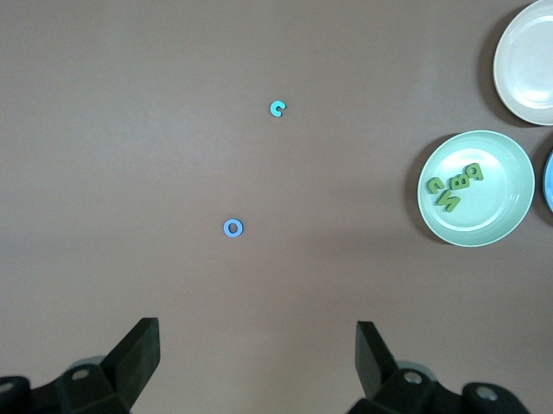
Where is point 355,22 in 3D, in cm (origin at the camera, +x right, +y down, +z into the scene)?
(12.5, -30.8, 54.4)

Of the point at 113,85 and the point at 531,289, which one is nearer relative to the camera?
the point at 113,85

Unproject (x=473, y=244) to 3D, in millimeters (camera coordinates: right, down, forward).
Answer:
(334, 58, 573)

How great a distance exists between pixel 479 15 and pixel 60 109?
716mm

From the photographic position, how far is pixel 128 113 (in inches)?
22.30

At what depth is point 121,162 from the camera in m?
0.579

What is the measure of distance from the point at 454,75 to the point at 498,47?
7.1 cm

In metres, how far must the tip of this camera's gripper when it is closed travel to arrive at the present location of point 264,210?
0.432

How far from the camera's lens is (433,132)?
0.570m

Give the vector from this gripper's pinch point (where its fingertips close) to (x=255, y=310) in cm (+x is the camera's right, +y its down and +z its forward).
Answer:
(-3.4, 12.4, 45.6)

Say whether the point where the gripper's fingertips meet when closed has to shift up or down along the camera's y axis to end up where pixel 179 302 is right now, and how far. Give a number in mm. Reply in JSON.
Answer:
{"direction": "down", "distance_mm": 108}

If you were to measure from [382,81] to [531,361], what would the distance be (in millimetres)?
598

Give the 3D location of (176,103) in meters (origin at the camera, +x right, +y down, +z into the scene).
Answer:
(-0.173, -0.181, 0.564)

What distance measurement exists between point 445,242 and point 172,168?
1.649 feet

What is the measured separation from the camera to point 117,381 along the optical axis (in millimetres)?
114

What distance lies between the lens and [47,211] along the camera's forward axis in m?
0.592

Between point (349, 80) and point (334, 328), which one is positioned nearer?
point (349, 80)

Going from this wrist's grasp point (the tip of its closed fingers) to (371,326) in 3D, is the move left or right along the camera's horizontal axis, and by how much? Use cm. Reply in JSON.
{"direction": "right", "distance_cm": 5.0}

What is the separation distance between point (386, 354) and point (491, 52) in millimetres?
619

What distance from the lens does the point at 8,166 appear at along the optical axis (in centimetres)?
58.0

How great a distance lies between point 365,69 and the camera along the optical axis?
1.820 ft

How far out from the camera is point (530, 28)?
540 millimetres

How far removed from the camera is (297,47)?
0.549 metres

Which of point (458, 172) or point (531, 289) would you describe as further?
point (531, 289)

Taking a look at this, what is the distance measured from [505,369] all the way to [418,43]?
2.044 ft
